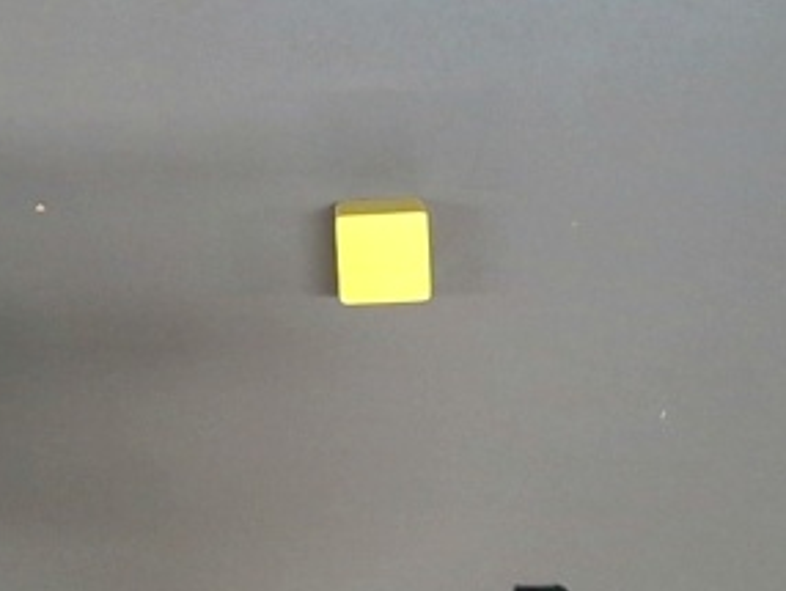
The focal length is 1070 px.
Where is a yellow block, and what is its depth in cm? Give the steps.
Position in the image: (383, 232)
Endpoints: (383, 199), (383, 303)
Size in pixels = 303 - 199 = 104 px
Physical size ~ 5.7 cm
Distance = focal length * physical size / size in pixels = 1070 * 5.7 / 104 = 58.6 cm
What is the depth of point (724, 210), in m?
0.603
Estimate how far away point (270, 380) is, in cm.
63.7
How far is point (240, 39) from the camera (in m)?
0.601
